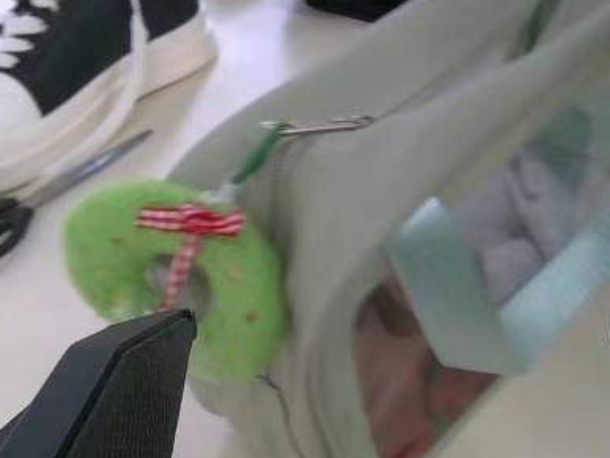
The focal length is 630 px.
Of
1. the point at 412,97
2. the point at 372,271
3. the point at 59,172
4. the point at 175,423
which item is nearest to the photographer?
the point at 175,423

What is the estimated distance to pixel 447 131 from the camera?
0.186m

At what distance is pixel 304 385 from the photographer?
0.608 feet

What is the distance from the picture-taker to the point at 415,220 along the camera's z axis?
0.178 meters

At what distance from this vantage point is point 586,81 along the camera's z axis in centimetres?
21.3

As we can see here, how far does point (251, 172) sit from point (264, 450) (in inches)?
4.56

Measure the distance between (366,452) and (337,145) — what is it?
0.112 meters

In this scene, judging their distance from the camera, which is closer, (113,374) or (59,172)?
(113,374)

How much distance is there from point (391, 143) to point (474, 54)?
85 mm

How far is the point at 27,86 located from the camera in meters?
0.420

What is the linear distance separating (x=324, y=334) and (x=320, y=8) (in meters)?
0.472

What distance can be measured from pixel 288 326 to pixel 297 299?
0.039 feet

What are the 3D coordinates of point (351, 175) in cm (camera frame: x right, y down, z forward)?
(1.4, -1.5, 18.3)

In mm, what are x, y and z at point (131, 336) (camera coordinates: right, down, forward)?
(-22, 14, 81)

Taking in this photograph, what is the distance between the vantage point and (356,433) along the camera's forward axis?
21.2 cm

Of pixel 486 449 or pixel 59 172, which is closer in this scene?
pixel 486 449

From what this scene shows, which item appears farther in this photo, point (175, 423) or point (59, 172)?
point (59, 172)

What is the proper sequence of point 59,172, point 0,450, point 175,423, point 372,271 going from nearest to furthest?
point 0,450 < point 175,423 < point 372,271 < point 59,172

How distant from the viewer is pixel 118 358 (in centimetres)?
7.5

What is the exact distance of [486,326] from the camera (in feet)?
0.670

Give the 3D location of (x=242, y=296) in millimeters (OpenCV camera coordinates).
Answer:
(-18, 20, 180)

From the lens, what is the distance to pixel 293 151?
0.632 ft

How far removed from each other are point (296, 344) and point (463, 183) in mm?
69
